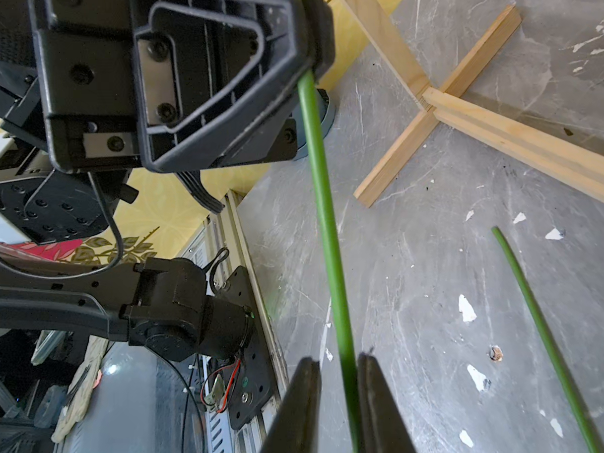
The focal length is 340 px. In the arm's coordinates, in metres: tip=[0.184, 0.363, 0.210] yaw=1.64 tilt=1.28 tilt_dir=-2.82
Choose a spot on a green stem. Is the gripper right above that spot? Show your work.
Green stem: pixel (585, 423)
Going straight down, the gripper lands at: (537, 448)
Offset right in the image ~ 0.031 m
Offset up in the image ~ 0.009 m
Image right, in the arm's axes = (cos(yaw), sin(yaw)) = (cos(1.64), sin(1.64)) = (-0.069, 0.998)
Image up, in the arm's axes = (-sin(yaw), cos(yaw)) = (-0.998, -0.069)
Move = offset right * image right + offset up * image up = 0.031 * (-0.069, 0.998) + 0.009 * (-0.998, -0.069) = (-0.011, 0.030) m
Goal = tip + move = (0.184, 0.363) + (-0.011, 0.030) = (0.173, 0.393) m
Length of the move = sqrt((-0.011)**2 + 0.030**2) = 0.032 m
Lined up (within 0.02 m)? 0.032 >= 0.02, so no
